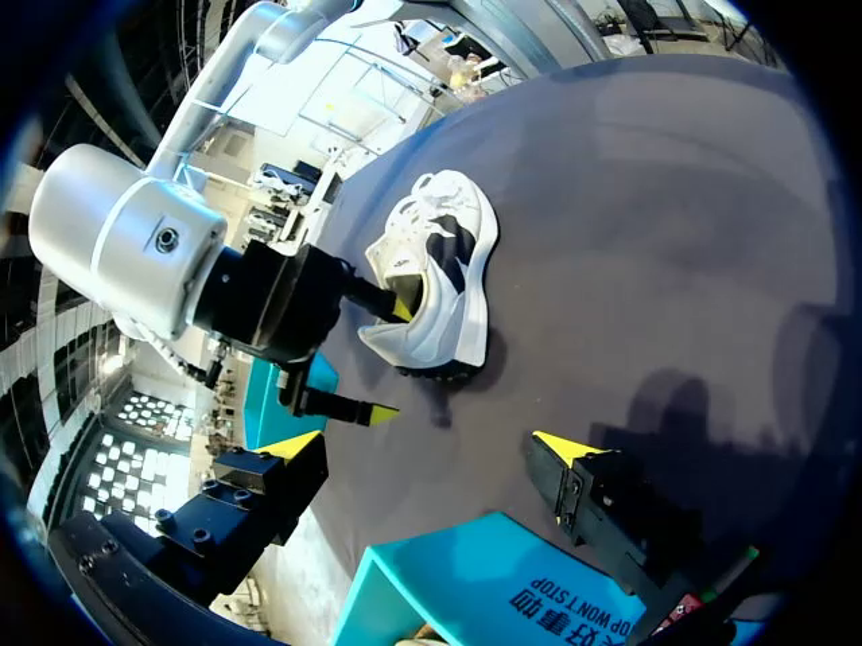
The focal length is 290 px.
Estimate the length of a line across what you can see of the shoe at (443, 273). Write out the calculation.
True span ≈ 12.4 cm
Opposite edges: (372, 266), (483, 278)
Span in pixels = √((483 − 372)² + (278 − 266)²) = 112 px
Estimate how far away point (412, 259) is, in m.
0.283
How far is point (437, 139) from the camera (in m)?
0.536
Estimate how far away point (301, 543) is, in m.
0.528
